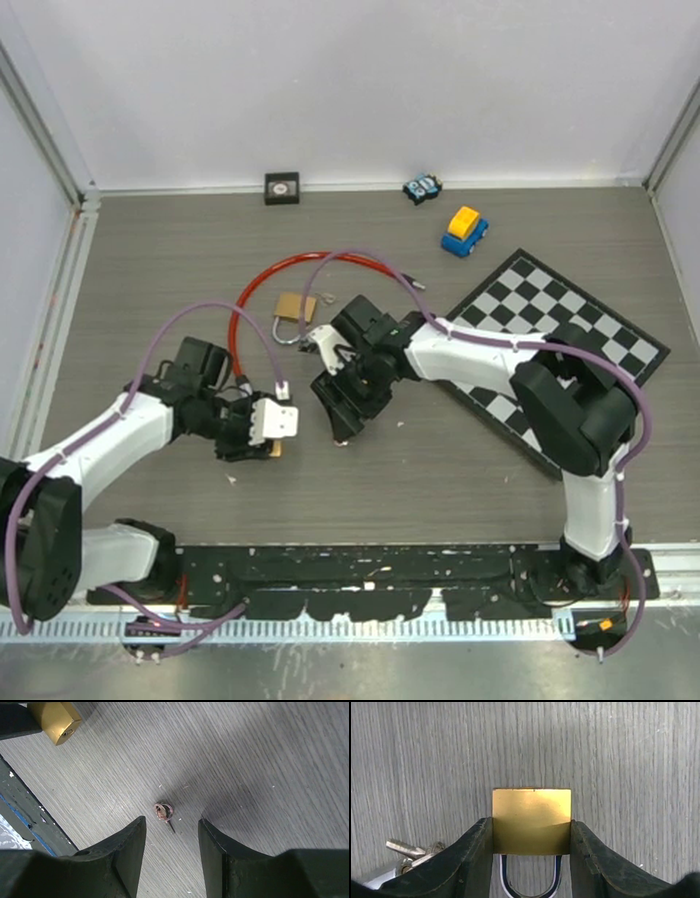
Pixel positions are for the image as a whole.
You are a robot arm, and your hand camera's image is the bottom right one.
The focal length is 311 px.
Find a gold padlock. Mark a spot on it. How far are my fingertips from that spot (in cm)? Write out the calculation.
Where the fingertips would meet: pixel (528, 825), depth ≈ 14.9 cm
Gold padlock: pixel (531, 807), depth ≈ 14.2 cm
Forward = object depth − fingertip depth = 14.2 − 14.9 = -0.7 cm
Right of the fingertips ≈ 0.1 cm
Down from the fingertips ≈ -0.9 cm
Straight-line distance = √(forward² + right² + down²) = √((-0.7)² + 0.1² + (-0.9)²) = 1.1 cm
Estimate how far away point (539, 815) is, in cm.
14.2
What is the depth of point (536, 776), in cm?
17.0
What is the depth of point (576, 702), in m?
0.162
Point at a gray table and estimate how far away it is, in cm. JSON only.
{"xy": [699, 722], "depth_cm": 15.7}
